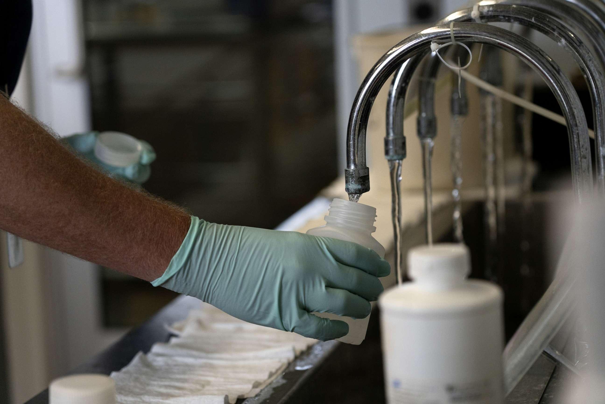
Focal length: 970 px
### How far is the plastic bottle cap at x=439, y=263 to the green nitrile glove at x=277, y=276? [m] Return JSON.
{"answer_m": 0.269}

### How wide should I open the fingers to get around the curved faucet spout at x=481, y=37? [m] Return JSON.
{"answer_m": 0.179}

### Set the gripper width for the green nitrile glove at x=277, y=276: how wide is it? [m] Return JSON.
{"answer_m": 0.082}

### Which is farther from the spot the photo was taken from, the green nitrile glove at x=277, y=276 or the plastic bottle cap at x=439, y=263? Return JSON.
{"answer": "green nitrile glove"}

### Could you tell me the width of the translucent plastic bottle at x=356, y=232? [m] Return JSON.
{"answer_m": 0.065}

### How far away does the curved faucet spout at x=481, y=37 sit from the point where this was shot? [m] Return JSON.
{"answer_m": 0.753}

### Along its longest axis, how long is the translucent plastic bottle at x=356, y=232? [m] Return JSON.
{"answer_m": 0.121}

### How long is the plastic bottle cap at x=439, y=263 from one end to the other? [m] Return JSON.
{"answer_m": 0.039}

